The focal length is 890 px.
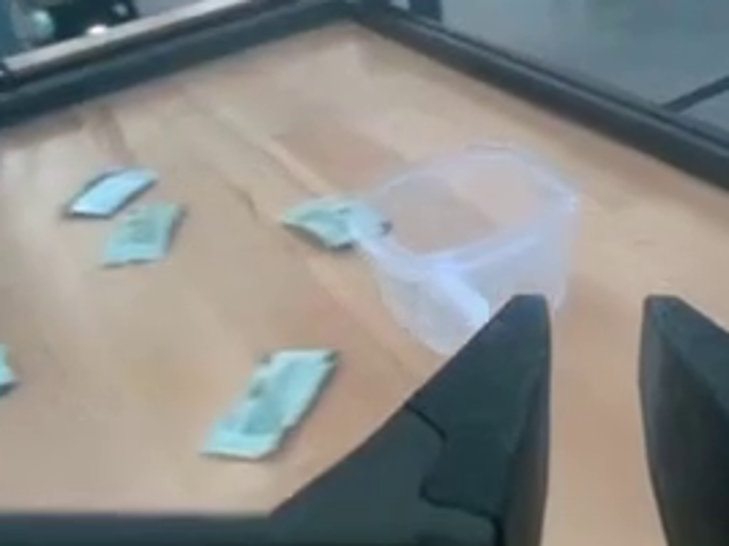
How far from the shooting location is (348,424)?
0.352 meters

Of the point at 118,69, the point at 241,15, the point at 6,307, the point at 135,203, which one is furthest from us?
the point at 241,15

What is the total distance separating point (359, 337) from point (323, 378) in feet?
0.092

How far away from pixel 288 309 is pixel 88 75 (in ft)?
1.268

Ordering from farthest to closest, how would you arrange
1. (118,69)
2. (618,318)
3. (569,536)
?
1. (118,69)
2. (618,318)
3. (569,536)

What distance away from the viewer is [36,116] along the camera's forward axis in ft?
2.358

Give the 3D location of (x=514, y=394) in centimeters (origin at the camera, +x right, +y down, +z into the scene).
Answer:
(1.3, 1.0, 7.4)

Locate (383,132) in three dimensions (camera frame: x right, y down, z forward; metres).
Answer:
(0.014, -0.091, 0.569)

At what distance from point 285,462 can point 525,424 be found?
283 mm

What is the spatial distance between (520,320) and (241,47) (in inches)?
28.10

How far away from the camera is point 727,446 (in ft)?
0.235

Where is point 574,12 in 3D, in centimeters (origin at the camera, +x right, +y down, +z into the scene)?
(77.0, -95.7, 311.9)

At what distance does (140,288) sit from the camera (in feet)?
1.552

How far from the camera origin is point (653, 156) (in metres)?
0.468

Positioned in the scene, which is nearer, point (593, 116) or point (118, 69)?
point (593, 116)

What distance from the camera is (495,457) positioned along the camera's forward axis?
0.211ft

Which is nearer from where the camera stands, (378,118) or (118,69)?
(378,118)

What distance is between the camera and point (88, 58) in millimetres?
759

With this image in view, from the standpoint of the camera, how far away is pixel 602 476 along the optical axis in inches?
11.84

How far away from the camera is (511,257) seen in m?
0.359

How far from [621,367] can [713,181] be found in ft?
0.475

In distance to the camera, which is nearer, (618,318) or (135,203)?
(618,318)

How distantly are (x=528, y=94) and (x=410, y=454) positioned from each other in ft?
1.714
